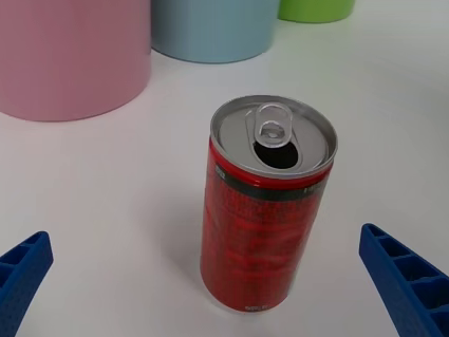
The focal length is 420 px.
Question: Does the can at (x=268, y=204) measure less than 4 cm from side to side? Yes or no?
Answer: no

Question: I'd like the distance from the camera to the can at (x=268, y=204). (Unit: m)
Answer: 0.162 m

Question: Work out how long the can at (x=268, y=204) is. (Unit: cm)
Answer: 11.0 cm

